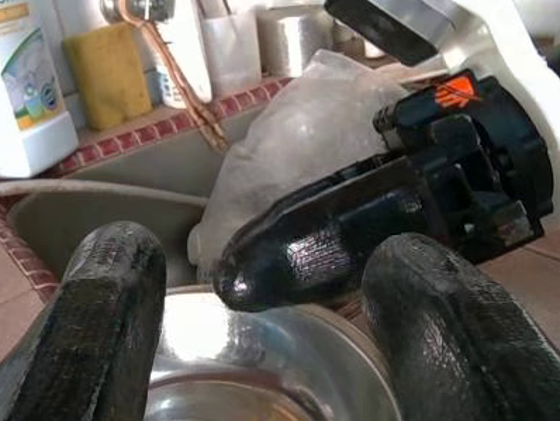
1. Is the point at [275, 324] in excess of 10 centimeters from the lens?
yes
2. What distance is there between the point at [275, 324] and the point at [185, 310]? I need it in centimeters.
3.8 centimeters
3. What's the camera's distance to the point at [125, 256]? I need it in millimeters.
87 millimeters
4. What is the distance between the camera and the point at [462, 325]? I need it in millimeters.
74 millimeters
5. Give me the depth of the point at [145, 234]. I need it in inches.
3.9 inches
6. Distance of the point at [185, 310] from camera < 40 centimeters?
yes
